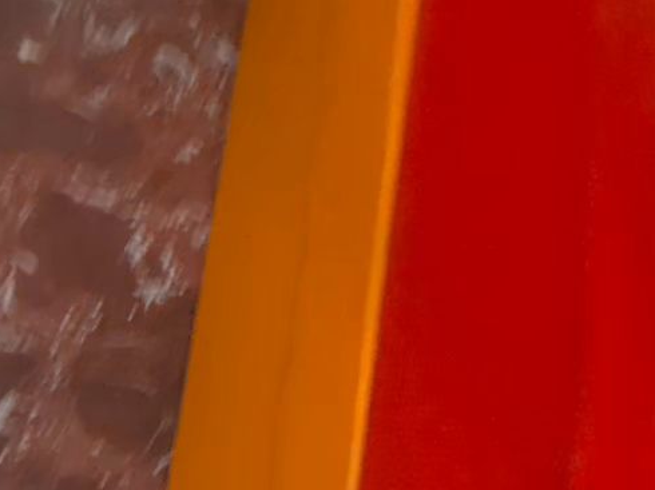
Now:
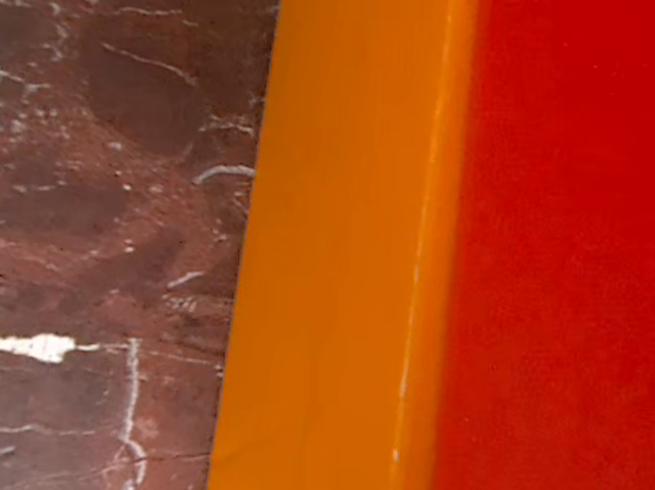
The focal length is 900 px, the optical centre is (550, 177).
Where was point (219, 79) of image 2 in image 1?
[171, 387]
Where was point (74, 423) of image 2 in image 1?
out of view
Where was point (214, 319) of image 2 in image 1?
out of view
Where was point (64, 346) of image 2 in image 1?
out of view
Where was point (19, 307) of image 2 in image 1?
out of view
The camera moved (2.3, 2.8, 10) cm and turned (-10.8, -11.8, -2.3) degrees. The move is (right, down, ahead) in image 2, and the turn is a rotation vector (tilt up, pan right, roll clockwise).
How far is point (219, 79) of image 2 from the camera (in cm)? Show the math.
Match in image 1: (171, 387)
Lens distortion: small, but non-square pixels can throw off triangulation
Depth by eye: about 23.8 cm
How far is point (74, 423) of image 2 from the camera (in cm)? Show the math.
Match in image 1: out of view, so can't triangulate
Depth by eye: about 21.6 cm
